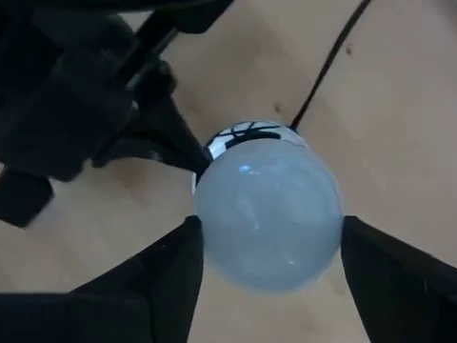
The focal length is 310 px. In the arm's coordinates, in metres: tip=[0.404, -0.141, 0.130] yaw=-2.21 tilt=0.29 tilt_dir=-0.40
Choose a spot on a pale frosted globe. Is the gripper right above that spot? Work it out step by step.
Pale frosted globe: at (269, 201)
Where the gripper would land: (271, 225)
Offset right in the picture ≈ -0.001 m
Offset up in the picture ≈ 0.011 m
Picture right, in the arm's axes = (cos(yaw), sin(yaw)) = (cos(-2.21), sin(-2.21)) = (-0.597, -0.803)
Picture up, in the arm's axes = (-sin(yaw), cos(yaw)) = (0.803, -0.597)
Move = offset right × picture right + offset up × picture up = -0.001 × (-0.597, -0.803) + 0.011 × (0.803, -0.597) = (0.009, -0.006) m
Goal = tip + move = (0.404, -0.141) + (0.009, -0.006) = (0.413, -0.147) m
Length of the move = √(0.009² + (-0.006)²) = 0.011 m
Lined up (within 0.02 m)? 0.011 < 0.02, so yes
